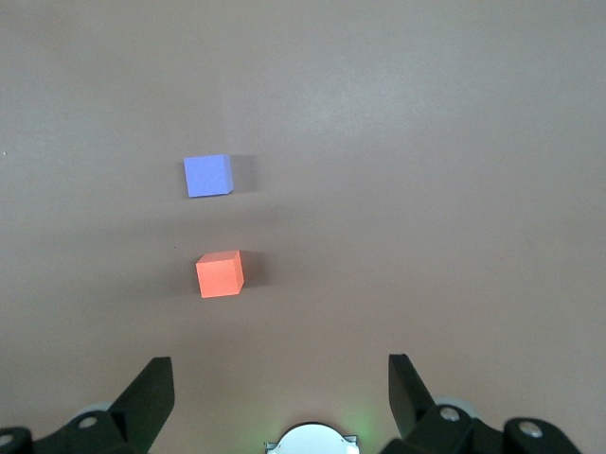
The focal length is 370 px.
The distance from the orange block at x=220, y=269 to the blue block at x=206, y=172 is 15 cm.
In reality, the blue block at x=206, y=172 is 7 cm wide.
